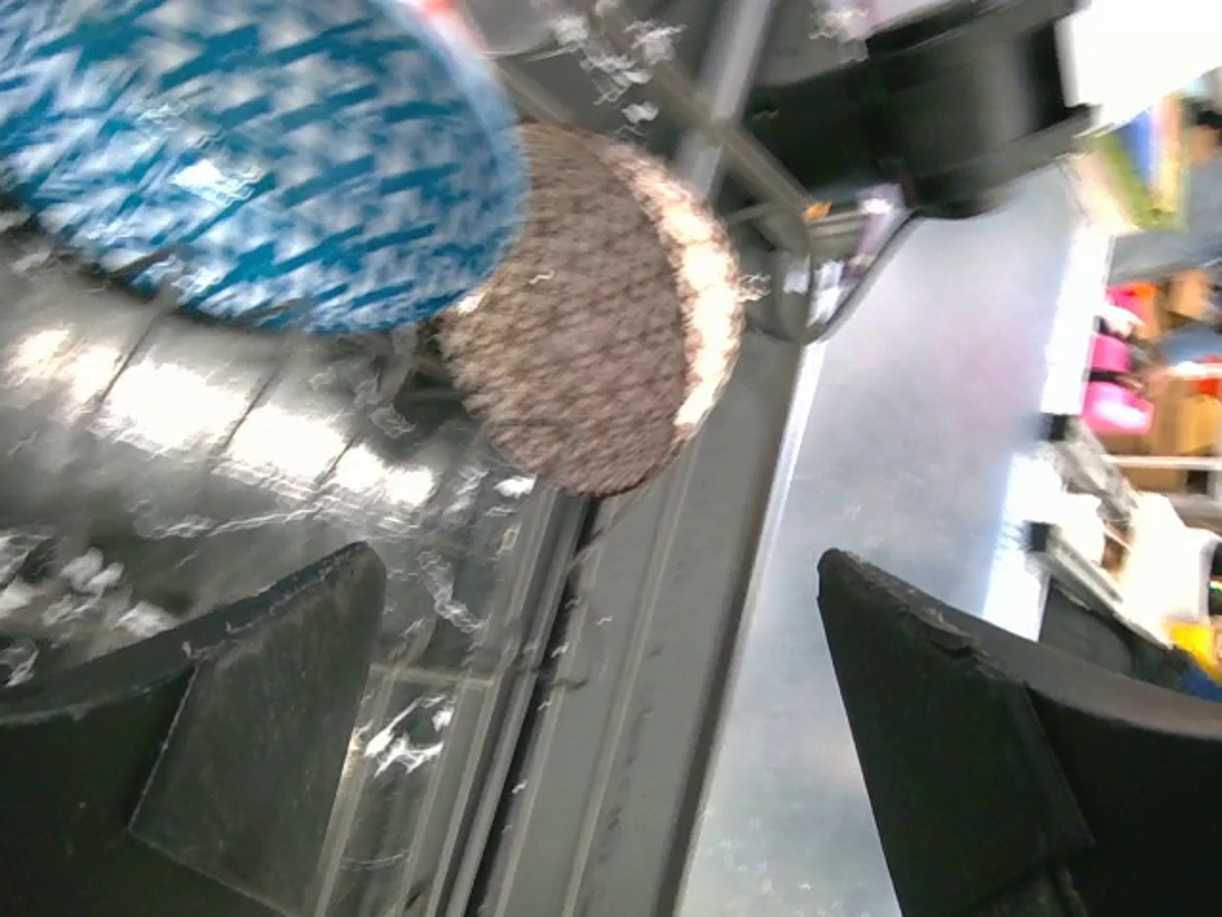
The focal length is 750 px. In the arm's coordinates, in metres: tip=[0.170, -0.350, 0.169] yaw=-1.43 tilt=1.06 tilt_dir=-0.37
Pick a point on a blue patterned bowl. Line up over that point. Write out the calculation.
Blue patterned bowl: at (319, 157)
Where the gripper would land: (317, 514)
Error right in the image ≈ -0.023 m
Error up in the image ≈ 0.104 m
Image right, in the arm's axes = (cos(yaw), sin(yaw)) = (cos(-1.43), sin(-1.43)) = (0.140, -0.990)
Image up, in the arm's axes = (-sin(yaw), cos(yaw)) = (0.990, 0.140)
Move = error right × image right + error up × image up = -0.023 × (0.140, -0.990) + 0.104 × (0.990, 0.140) = (0.100, 0.037) m
New position = tip + move = (0.170, -0.350) + (0.100, 0.037) = (0.270, -0.313) m
Distance to move = √(0.100² + 0.037²) = 0.107 m
Lined up before moving (within 0.02 m)? 0.107 ≥ 0.02, so no
